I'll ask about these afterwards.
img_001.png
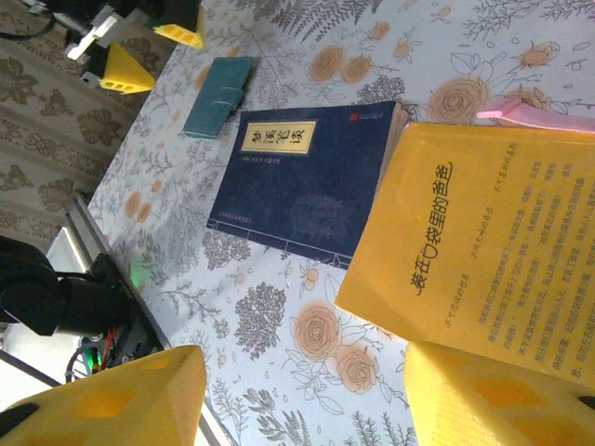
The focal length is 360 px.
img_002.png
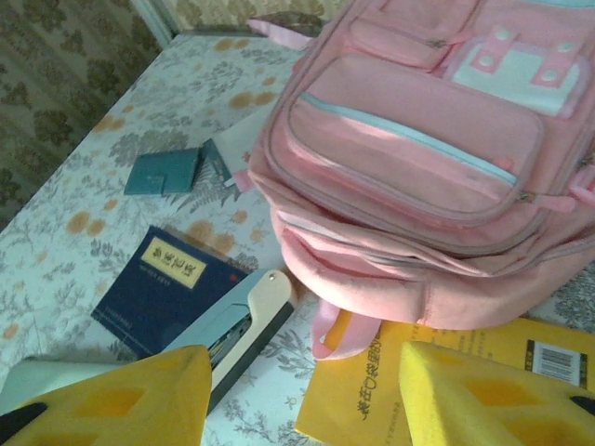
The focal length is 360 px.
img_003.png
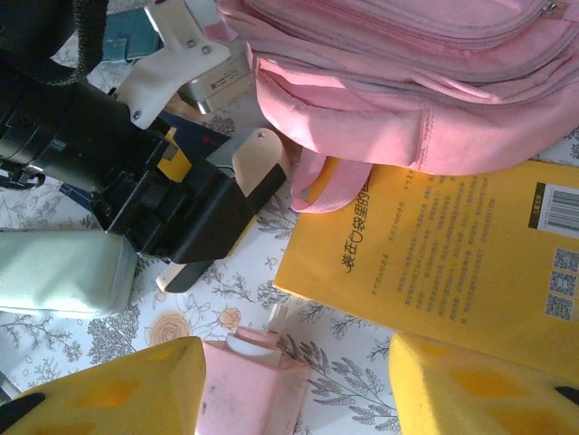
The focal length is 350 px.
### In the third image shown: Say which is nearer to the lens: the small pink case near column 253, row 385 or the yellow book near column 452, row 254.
I'd say the small pink case.

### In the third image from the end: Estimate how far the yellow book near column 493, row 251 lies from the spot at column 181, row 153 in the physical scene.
Roughly 39.0 cm in a straight line.

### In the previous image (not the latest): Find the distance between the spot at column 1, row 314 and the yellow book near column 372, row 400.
Roughly 49.6 cm in a straight line.

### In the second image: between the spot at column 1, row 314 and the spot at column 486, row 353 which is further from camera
I'd go with the spot at column 1, row 314.

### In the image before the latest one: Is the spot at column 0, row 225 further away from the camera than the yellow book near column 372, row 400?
Yes

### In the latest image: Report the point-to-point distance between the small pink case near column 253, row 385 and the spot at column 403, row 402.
Roughly 12.4 cm.

